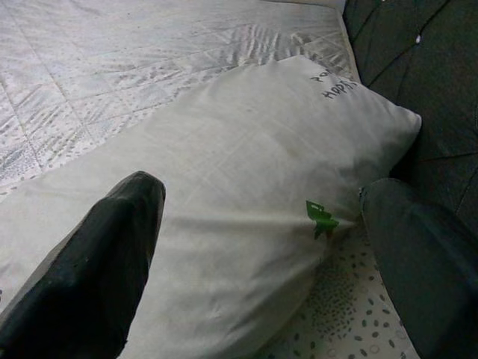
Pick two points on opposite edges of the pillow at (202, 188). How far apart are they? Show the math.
True size ≈ 31.7 cm
Edge pixels: (159, 110), (279, 328)
Apparent size = √((279 − 159)² + (328 − 110)²) = 249 px
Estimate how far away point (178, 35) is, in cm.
94.2
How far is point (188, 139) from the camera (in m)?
0.368
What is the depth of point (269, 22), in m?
1.040
